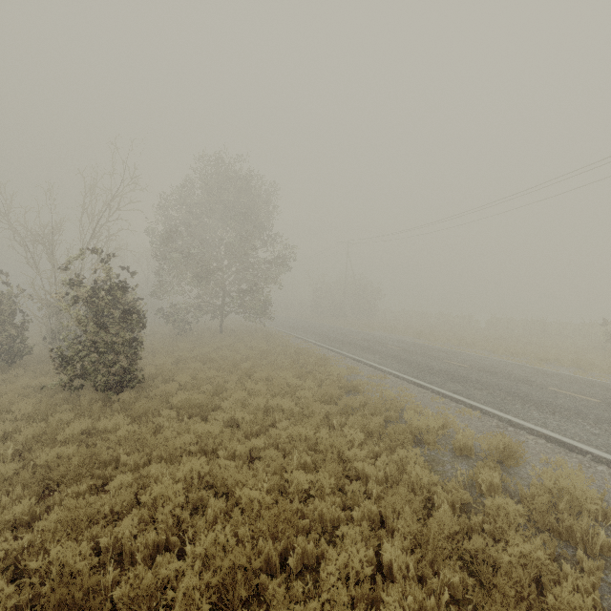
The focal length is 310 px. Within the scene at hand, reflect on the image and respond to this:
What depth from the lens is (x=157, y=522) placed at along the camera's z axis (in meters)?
4.72

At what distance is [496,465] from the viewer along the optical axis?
6211mm

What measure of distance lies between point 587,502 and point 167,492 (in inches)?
259

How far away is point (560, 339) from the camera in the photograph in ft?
83.7

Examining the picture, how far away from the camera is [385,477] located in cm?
623

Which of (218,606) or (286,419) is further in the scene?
(286,419)

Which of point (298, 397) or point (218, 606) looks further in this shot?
point (298, 397)

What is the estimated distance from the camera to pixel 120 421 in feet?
25.4

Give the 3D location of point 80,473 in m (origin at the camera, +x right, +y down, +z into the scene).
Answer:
(-4.29, 3.20, 5.83)

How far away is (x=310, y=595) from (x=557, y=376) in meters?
14.0

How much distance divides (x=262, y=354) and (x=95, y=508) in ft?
39.7

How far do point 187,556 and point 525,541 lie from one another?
4.62 meters

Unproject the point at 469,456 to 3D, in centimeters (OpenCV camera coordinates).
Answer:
(368, 340, 686)

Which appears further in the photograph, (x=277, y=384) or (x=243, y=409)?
(x=277, y=384)

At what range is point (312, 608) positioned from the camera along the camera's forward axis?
3.41 m

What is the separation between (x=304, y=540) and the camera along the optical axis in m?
4.29

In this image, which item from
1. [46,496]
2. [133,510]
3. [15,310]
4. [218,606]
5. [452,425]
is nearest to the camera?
[218,606]

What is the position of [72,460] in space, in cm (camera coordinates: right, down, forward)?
(-444, 295, 582)

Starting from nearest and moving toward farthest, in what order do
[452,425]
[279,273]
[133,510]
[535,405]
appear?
[133,510] → [452,425] → [535,405] → [279,273]

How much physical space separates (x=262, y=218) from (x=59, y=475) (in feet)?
76.3

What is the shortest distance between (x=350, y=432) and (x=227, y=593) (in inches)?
162

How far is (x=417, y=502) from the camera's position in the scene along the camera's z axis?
199 inches
